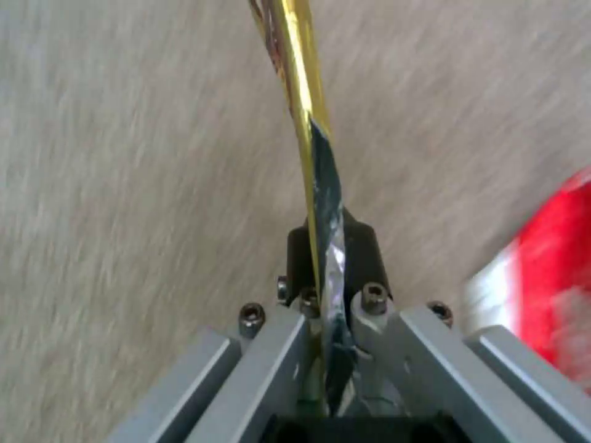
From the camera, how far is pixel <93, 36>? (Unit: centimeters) 19
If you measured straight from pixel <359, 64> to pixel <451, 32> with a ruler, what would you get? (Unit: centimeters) 7
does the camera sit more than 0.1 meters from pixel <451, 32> Yes
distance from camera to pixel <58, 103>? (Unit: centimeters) 18
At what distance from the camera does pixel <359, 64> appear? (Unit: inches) 8
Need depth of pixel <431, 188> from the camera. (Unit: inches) 7
